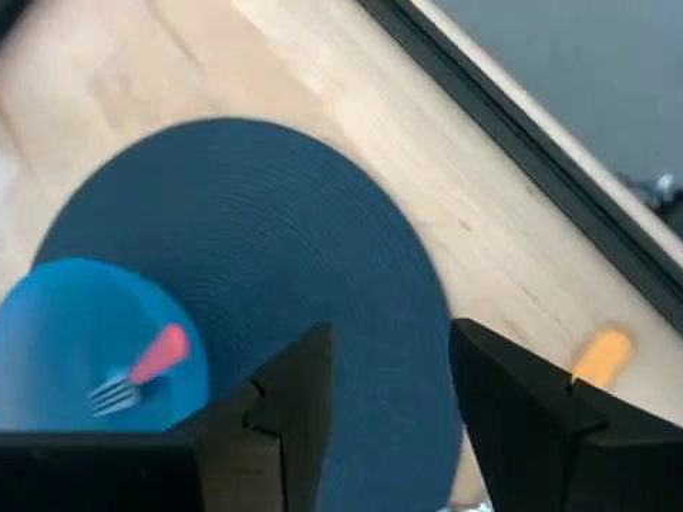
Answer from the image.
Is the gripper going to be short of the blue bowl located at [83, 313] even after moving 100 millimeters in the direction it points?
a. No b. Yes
b. Yes

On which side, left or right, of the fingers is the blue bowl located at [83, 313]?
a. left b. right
a. left

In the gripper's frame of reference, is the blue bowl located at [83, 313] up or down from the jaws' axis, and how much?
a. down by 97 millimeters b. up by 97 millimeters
a. down by 97 millimeters

